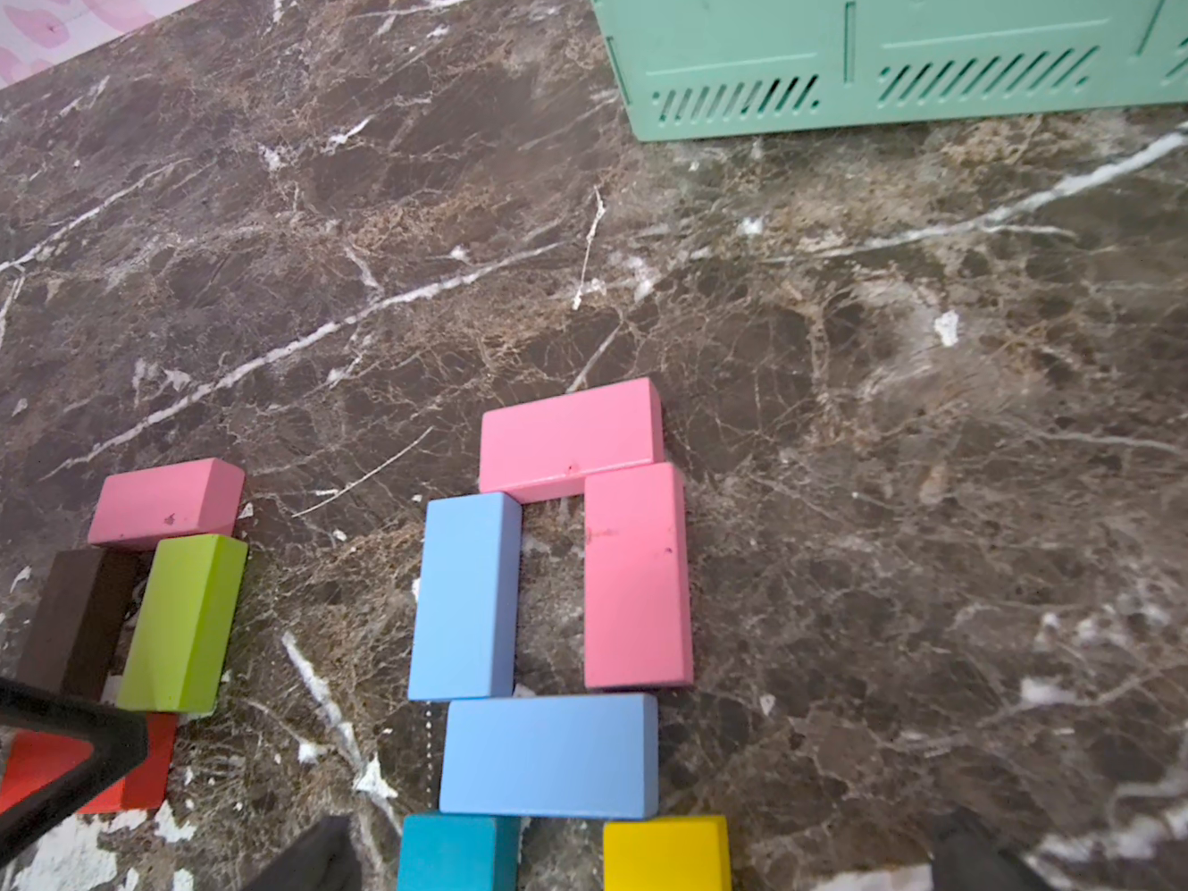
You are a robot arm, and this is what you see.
Would a 2 inches slot accommodate the green block at (x=179, y=646) widthwise? Reply YES or NO.
YES
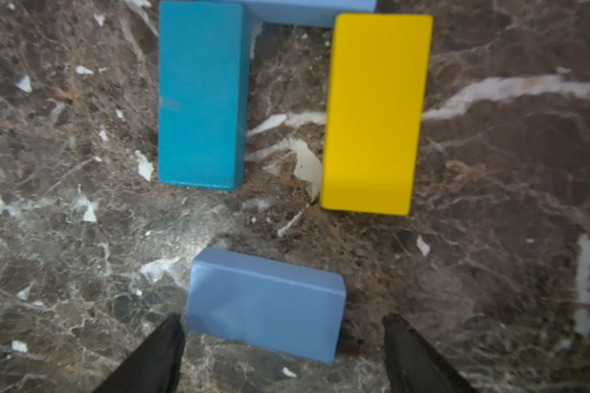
Would a 2 inches slot accommodate the yellow block at (x=380, y=45) widthwise? Reply YES or NO.
YES
